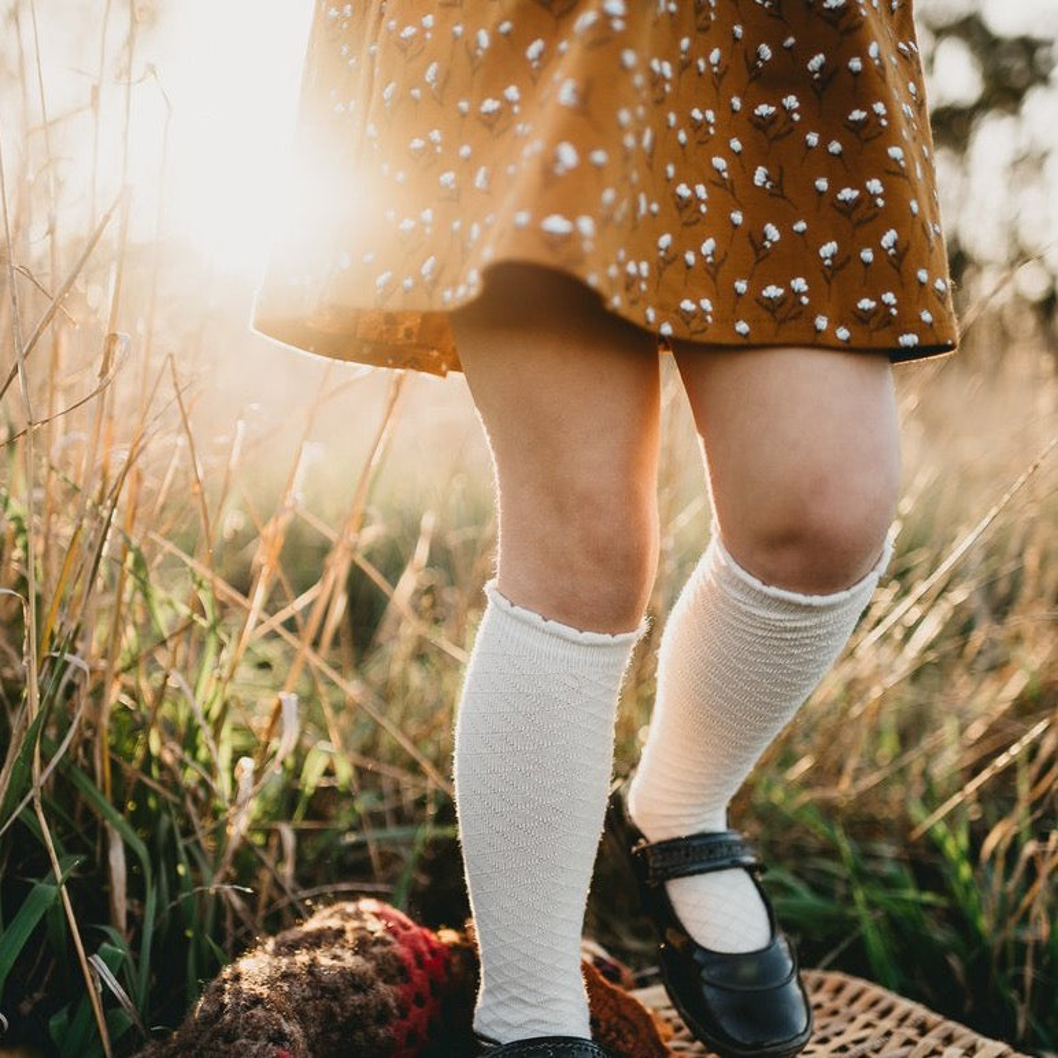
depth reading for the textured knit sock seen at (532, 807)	0.823 meters
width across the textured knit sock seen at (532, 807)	0.079 meters
